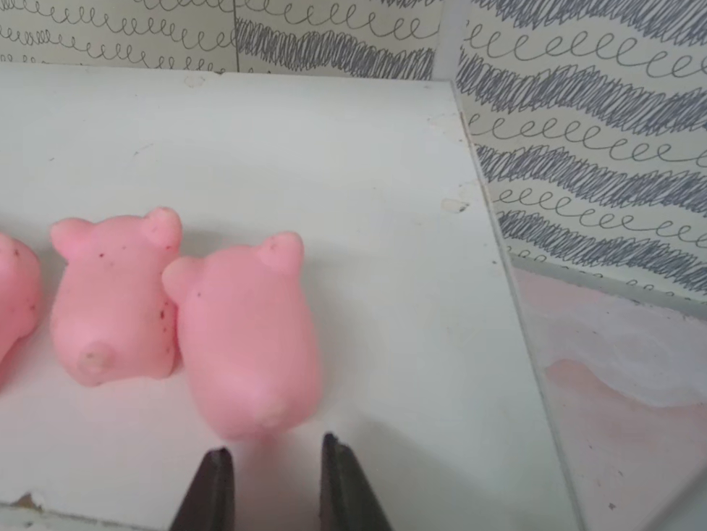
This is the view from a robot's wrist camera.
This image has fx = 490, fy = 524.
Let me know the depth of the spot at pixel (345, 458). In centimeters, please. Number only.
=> 9.4
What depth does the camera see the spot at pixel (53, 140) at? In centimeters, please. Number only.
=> 18.0
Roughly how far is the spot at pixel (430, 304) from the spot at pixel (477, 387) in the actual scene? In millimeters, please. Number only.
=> 25
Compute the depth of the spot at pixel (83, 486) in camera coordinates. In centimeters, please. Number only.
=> 10.0
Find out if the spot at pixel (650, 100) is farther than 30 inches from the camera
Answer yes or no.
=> no
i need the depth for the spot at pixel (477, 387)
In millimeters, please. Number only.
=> 127
